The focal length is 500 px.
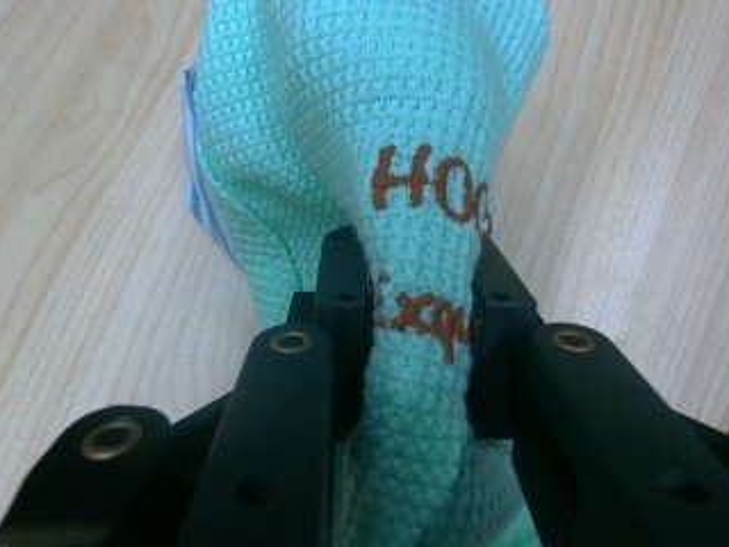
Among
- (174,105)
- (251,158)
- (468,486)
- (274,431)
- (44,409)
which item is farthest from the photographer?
(174,105)

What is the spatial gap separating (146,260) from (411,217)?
0.370 ft

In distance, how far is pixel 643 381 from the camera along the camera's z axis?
0.066m

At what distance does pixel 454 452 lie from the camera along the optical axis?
0.078m

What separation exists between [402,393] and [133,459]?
3.9 centimetres

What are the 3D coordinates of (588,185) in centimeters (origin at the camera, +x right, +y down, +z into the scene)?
(7.2, -2.8, 15.8)

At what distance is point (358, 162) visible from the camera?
86 mm

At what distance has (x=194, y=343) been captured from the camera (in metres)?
0.154

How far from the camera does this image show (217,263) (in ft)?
0.525

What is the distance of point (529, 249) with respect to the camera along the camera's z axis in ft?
0.505

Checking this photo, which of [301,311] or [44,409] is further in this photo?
[44,409]

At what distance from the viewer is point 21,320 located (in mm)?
160

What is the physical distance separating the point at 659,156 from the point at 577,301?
0.057 m

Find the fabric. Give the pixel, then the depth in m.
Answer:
[363,147], 0.086 m

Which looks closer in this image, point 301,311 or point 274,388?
point 274,388

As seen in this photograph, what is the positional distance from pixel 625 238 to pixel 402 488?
11.6 centimetres

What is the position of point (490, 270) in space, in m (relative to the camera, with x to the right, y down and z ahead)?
(0.023, -0.001, 0.090)

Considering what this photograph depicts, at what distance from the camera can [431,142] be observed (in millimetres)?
84
